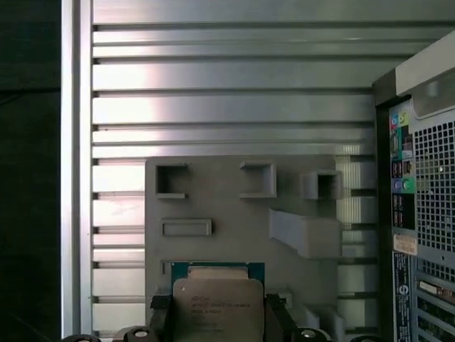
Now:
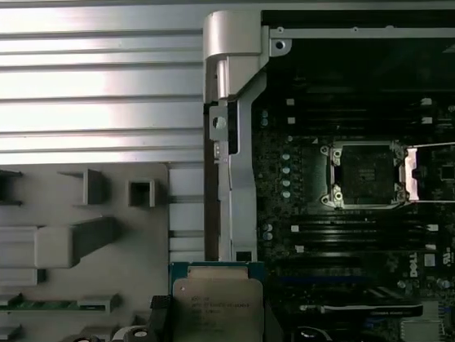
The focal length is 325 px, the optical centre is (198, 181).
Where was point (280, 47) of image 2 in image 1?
out of view
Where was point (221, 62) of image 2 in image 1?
out of view
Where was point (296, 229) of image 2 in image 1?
out of view
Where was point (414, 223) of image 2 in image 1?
out of view
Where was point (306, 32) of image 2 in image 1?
out of view
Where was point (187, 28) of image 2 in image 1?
[355, 20]
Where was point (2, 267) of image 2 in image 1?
[173, 260]
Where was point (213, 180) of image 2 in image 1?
[390, 175]
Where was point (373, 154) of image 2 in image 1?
out of view
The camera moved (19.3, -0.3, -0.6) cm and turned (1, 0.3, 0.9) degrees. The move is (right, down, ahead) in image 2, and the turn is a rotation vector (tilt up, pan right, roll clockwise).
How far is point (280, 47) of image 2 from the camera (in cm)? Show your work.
Same point in image 1: out of view, so can't triangulate
Estimated depth ≈ 21.5 cm
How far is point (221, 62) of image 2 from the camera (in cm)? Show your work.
Same point in image 1: out of view, so can't triangulate
Estimated depth ≈ 22.0 cm
